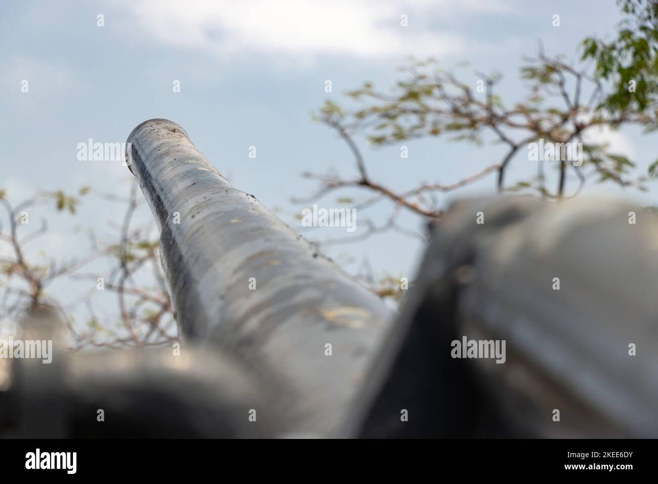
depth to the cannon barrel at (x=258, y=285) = 194 cm.
